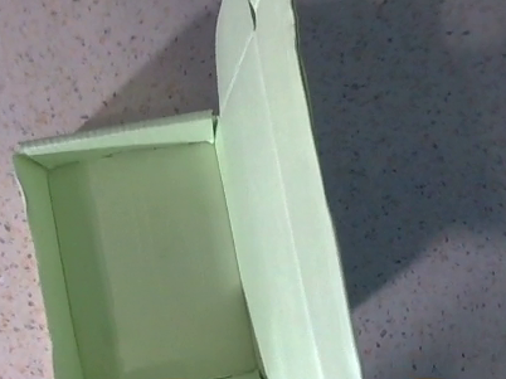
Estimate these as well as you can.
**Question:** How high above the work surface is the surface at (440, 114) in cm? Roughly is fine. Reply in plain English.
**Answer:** It's 0 cm up.

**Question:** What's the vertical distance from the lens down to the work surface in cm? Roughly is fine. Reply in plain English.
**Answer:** The camera is at 30 cm.

